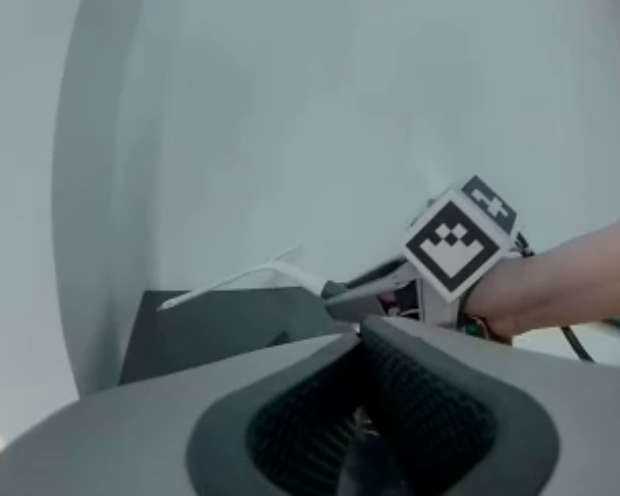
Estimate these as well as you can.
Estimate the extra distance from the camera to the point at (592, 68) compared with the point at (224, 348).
Approximately 323 millimetres
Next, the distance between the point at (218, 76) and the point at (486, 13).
Approximately 611 millimetres
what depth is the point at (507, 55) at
Approximately 541 millimetres
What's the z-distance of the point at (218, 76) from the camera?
Approximately 378 millimetres
